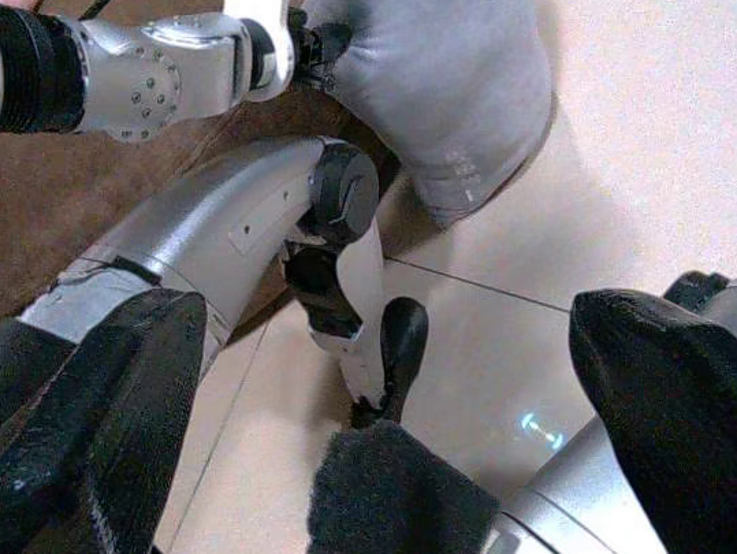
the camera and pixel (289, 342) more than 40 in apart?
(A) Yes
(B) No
(B)
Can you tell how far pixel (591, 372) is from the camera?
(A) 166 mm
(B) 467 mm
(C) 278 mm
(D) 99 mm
(D)
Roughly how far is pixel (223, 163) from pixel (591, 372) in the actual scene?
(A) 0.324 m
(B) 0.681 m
(A)
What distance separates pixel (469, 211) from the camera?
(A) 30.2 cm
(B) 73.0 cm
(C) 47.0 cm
(B)
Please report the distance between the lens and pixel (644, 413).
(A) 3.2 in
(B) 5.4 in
(A)
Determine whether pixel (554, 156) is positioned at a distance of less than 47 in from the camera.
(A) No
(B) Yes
(B)
